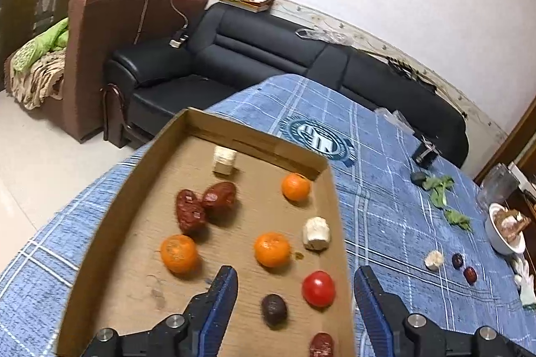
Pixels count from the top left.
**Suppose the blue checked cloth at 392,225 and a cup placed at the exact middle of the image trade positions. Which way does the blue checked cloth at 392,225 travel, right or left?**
left

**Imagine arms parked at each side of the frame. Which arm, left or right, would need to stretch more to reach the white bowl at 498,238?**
left

